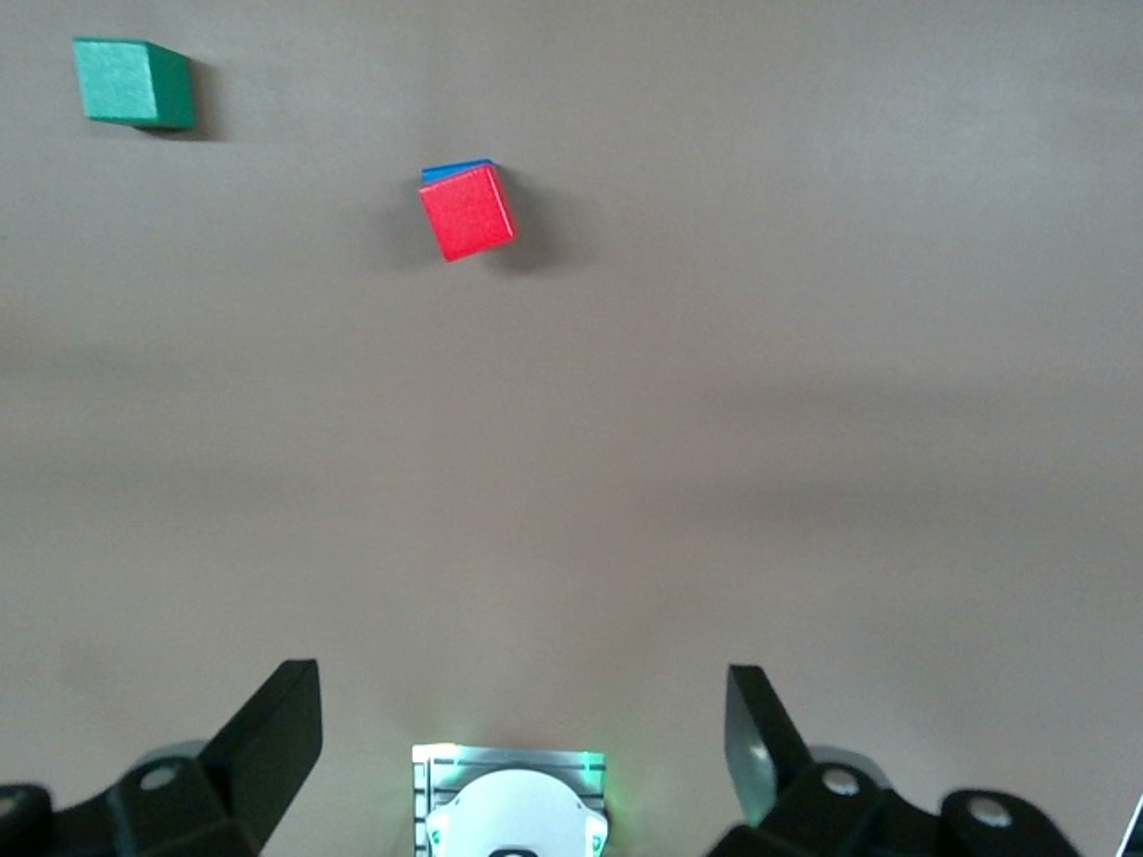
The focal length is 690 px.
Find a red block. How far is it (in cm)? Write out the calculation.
Location: (468, 211)
Opposite edges: (454, 174), (481, 250)
Apparent span = √((481 - 454)² + (250 - 174)²) = 81 px
Physical span ≈ 5.1 cm
Depth = focal length · physical span / apparent span = 690 · 5.1 / 81 = 43.4 cm
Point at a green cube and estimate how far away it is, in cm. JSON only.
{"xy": [133, 83], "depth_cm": 45.7}
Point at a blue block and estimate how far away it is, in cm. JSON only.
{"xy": [461, 168], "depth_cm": 47.7}
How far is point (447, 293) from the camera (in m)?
0.551
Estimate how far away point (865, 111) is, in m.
0.513
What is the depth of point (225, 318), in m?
0.555
